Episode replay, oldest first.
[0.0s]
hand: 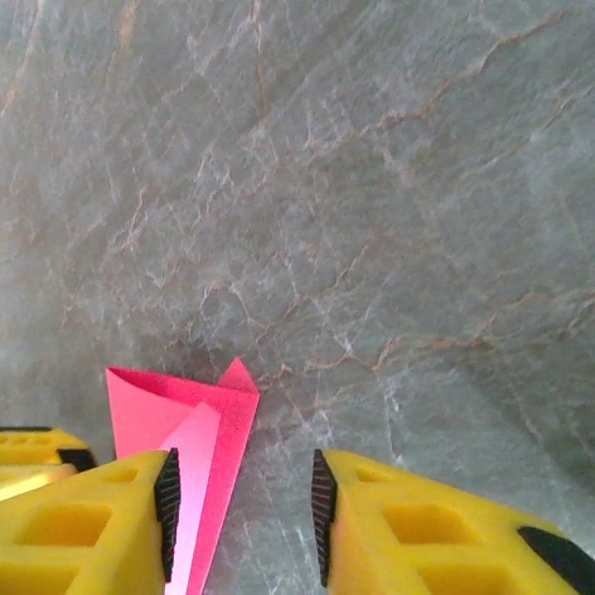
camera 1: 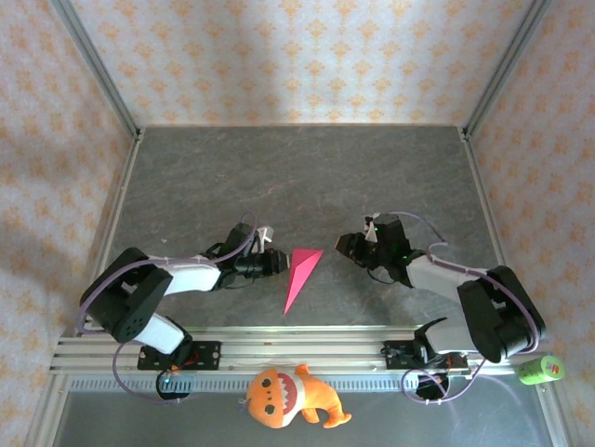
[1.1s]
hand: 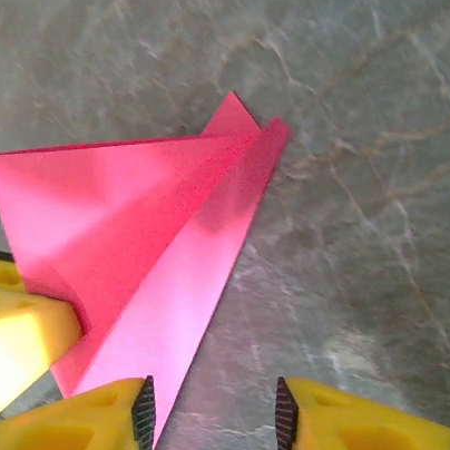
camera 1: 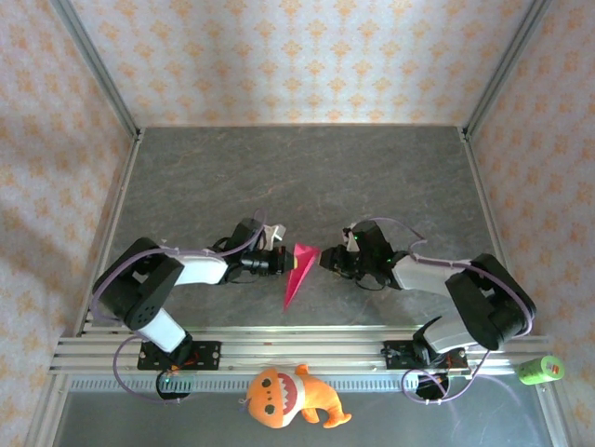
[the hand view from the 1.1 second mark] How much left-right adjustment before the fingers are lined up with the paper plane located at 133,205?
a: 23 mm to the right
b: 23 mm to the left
b
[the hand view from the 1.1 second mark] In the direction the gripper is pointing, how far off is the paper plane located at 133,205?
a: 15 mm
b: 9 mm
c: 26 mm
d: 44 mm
d
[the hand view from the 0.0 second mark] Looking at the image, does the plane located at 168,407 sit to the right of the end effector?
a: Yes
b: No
b
